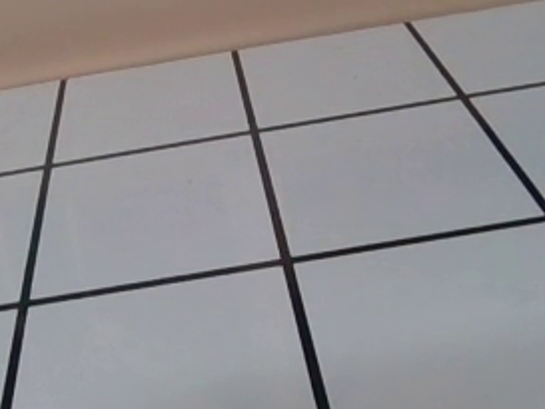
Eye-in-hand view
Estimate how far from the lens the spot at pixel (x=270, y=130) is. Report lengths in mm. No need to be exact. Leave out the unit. 378
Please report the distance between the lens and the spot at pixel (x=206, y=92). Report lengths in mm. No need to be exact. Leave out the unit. 417
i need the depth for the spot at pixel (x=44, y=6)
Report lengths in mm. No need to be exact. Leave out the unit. 464
